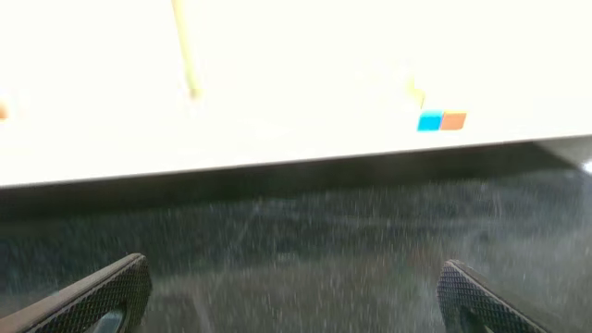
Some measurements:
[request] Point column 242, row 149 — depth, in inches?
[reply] Estimated at 11.6 inches.
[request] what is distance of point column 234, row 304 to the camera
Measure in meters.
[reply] It's 0.256 meters away.
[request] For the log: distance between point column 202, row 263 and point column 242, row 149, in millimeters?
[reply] Approximately 119 millimeters.
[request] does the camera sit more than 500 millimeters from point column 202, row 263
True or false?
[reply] False
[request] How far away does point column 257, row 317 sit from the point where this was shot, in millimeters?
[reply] Its depth is about 245 millimeters.
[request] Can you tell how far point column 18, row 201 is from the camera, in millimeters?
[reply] It's roughly 408 millimeters from the lens.
